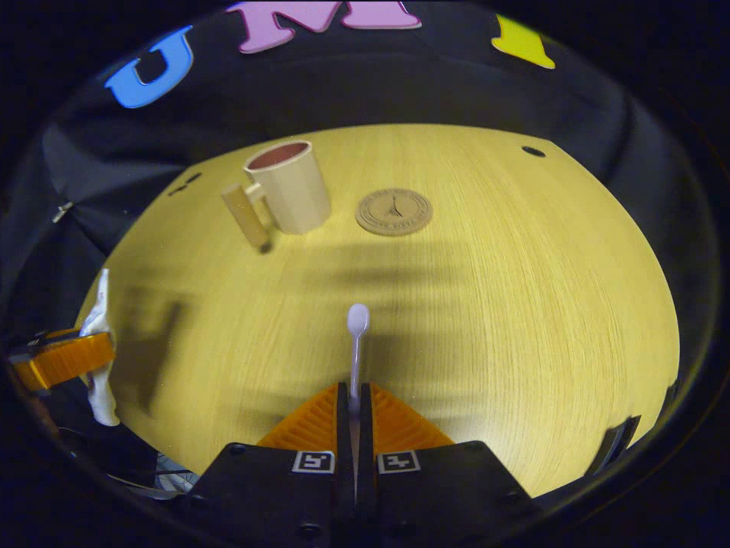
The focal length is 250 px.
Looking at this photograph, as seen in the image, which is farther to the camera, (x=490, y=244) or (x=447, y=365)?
(x=490, y=244)

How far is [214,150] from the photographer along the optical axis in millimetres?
530

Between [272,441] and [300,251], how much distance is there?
0.21 m

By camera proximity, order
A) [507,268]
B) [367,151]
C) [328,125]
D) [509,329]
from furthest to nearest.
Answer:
[328,125]
[367,151]
[507,268]
[509,329]

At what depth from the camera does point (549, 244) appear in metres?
0.21

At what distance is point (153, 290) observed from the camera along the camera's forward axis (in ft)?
0.91

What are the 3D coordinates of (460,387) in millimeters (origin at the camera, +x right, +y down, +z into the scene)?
(71, 91, 150)

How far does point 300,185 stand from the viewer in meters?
0.23

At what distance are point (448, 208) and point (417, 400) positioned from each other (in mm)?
226

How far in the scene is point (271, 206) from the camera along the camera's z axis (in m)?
0.24

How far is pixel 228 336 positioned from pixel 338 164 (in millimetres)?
331

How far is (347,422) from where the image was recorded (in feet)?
0.30

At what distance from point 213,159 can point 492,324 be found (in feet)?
2.63

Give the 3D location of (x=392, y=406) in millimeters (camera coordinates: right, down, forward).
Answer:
(16, 78, 109)

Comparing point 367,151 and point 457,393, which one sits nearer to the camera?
point 457,393

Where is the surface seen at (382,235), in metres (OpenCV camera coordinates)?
(0.018, -0.045, 0.252)

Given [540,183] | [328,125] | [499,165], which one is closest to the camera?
[540,183]

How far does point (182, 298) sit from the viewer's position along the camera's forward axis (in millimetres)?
251

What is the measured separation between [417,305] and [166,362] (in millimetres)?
287

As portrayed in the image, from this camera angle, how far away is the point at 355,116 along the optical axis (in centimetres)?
45.6

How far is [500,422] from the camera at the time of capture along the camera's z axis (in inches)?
4.93

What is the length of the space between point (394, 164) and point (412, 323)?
28.0 centimetres

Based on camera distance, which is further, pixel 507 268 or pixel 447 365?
pixel 507 268
